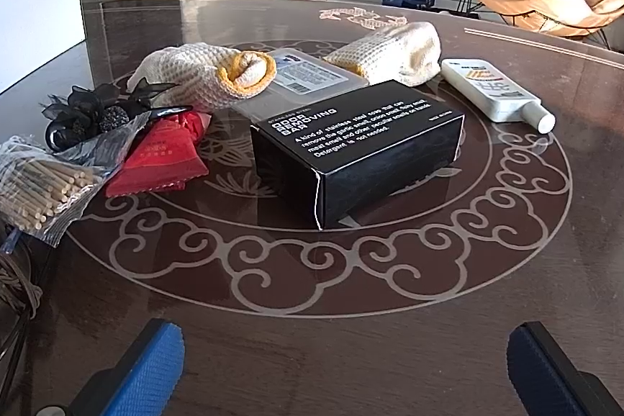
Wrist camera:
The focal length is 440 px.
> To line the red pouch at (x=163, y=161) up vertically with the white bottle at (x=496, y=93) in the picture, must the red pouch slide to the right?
Yes.
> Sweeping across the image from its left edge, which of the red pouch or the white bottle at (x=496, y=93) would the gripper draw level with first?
The red pouch.
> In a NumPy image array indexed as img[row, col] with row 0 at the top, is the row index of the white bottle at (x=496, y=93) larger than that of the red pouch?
No.
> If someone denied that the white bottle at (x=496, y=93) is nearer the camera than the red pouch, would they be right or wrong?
Right.
